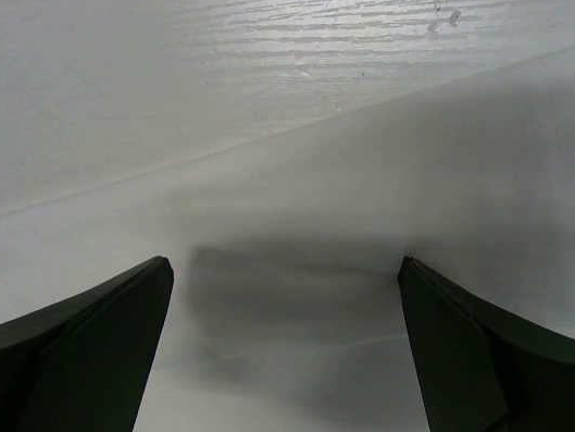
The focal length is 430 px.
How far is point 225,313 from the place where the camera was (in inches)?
6.76

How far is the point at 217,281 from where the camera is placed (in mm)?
168

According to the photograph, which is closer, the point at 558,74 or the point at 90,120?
the point at 558,74

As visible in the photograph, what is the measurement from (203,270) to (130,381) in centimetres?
5.8

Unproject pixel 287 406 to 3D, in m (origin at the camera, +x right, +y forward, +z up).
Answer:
(0.000, 0.178, -0.080)

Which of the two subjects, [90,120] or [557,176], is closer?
[557,176]

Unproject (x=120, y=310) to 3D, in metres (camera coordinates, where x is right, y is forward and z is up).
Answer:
(-0.043, 0.110, -0.024)

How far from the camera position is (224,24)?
0.140m

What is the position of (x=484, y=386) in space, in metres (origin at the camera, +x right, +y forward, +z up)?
(0.039, 0.081, -0.034)

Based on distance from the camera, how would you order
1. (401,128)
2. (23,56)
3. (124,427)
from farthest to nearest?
(23,56), (401,128), (124,427)

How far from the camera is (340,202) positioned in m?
0.147

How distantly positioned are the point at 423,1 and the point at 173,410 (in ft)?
0.626

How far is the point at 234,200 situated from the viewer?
0.515 feet

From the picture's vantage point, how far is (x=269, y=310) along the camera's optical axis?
166 mm

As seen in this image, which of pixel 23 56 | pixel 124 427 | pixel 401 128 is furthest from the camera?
pixel 23 56

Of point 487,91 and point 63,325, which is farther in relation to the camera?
point 487,91

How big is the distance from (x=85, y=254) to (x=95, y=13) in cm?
9.3

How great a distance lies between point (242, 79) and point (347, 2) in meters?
0.041

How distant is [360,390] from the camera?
16.7cm

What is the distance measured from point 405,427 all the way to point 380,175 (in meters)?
0.103

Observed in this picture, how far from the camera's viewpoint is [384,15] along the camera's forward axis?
0.128 metres

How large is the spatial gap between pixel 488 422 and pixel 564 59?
0.103 metres

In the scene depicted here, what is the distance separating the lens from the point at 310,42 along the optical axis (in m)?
0.135
